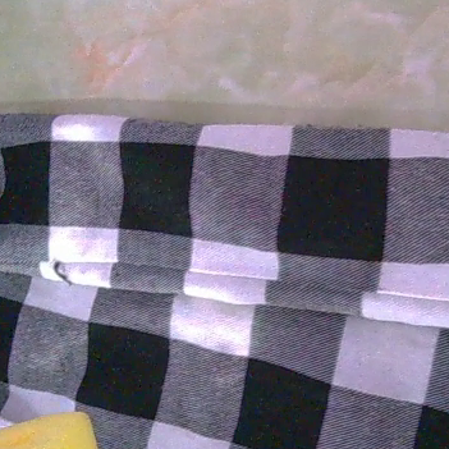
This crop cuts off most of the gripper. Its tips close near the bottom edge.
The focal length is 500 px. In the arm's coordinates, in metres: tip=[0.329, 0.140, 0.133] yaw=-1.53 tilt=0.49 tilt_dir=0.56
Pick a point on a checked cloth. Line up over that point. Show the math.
Checked cloth: at (308, 312)
Where the gripper would land: (378, 322)
Gap right in the picture ≈ -0.028 m
Gap up in the picture ≈ 0.004 m
Picture right, in the arm's axes = (cos(yaw), sin(yaw)) = (cos(-1.53), sin(-1.53)) = (0.041, -0.999)
Picture up, in the arm's axes = (-sin(yaw), cos(yaw)) = (0.999, 0.041)
Move = gap right × picture right + gap up × picture up = -0.028 × (0.041, -0.999) + 0.004 × (0.999, 0.041) = (0.003, 0.028) m
Target = tip + move = (0.329, 0.140) + (0.003, 0.028) = (0.332, 0.168) m
Distance to move = √(0.003² + 0.028²) = 0.028 m
Lined up before moving (within 0.02 m)? 0.028 ≥ 0.02, so no
